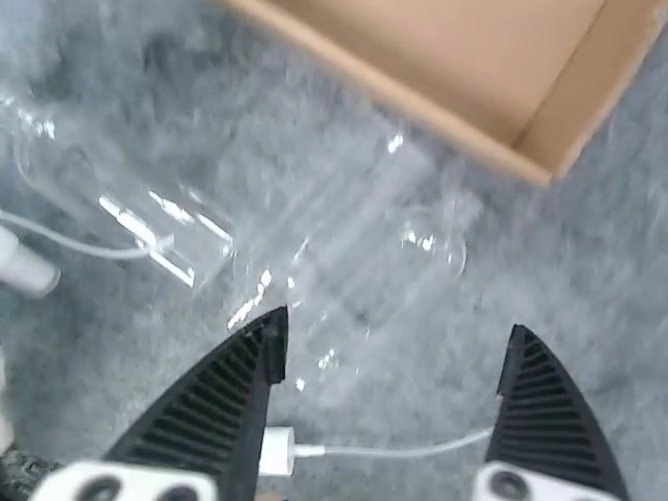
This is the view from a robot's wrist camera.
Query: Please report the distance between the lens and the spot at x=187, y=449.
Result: 8.5 centimeters
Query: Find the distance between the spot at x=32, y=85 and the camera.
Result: 21.8 centimeters
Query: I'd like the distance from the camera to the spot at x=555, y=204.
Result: 22.3 centimeters
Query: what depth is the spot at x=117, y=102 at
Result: 21.8 centimeters
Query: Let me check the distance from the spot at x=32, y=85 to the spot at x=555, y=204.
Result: 25.0 centimeters
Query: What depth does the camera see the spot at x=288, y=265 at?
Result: 23.1 centimeters
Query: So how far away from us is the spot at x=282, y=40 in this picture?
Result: 20.9 centimeters
